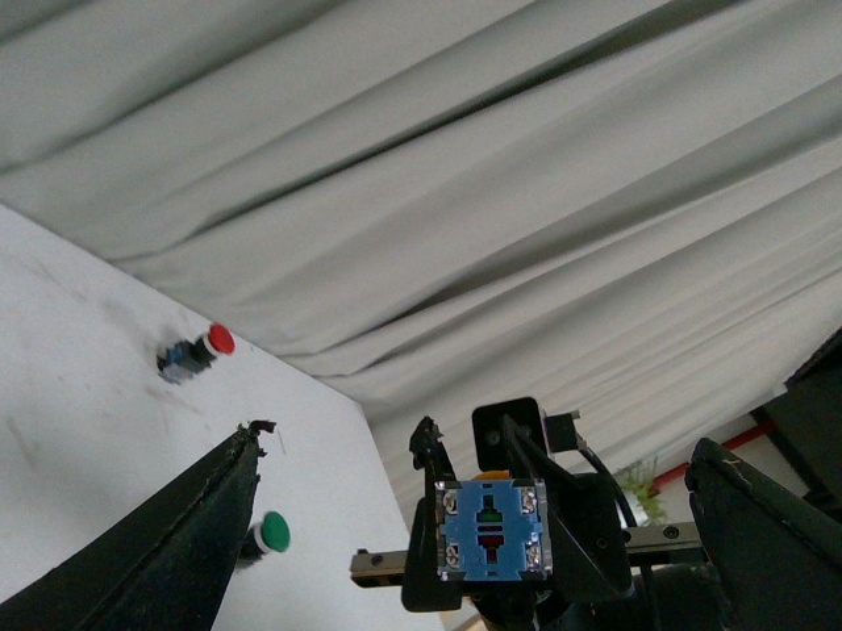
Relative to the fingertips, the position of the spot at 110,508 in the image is lower.
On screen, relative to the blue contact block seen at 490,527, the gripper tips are higher.
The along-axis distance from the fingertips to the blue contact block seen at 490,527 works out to 2.8 centimeters.
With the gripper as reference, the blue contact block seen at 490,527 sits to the right.
